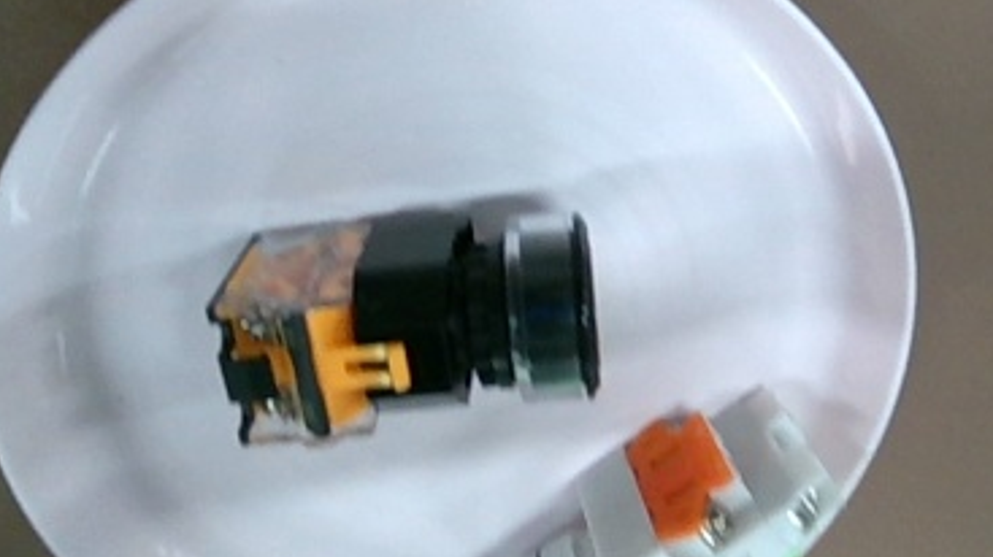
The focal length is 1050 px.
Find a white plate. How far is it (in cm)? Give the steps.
Position in the image: (439, 41)
Endpoints: (43, 539), (812, 29)
Size in the image = √((812 - 43)² + (539 - 29)²) = 923 px
True size ≈ 18.0 cm
Depth = focal length · true size / size in the image = 1050 · 18.0 / 923 = 20.5 cm
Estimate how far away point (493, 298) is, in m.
0.186
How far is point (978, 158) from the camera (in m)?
0.230
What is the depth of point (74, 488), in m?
0.210
